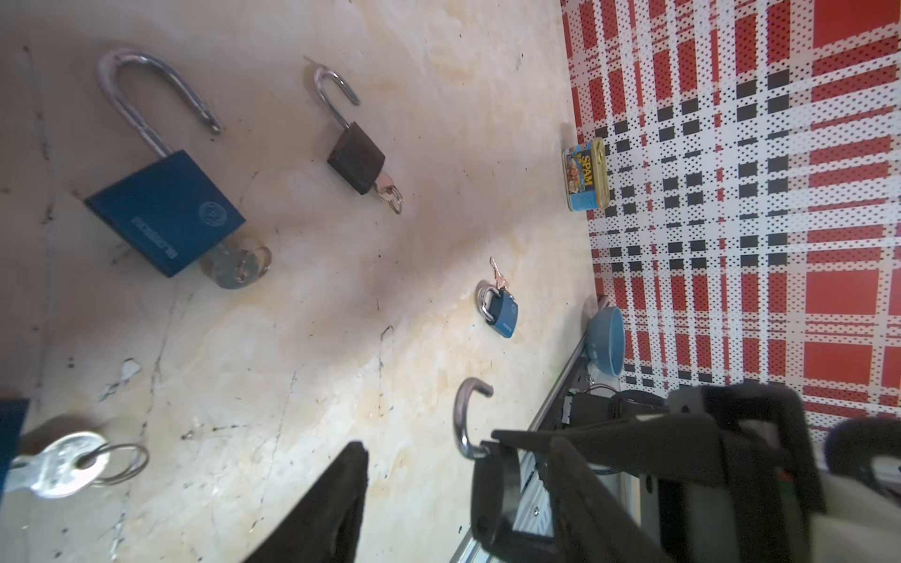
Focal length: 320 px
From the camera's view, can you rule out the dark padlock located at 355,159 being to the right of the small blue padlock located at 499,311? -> Yes
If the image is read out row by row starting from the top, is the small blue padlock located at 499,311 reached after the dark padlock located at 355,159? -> Yes
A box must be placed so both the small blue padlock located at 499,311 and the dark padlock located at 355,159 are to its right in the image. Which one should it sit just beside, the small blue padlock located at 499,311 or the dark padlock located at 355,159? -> The dark padlock
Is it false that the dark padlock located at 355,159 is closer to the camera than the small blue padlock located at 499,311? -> No
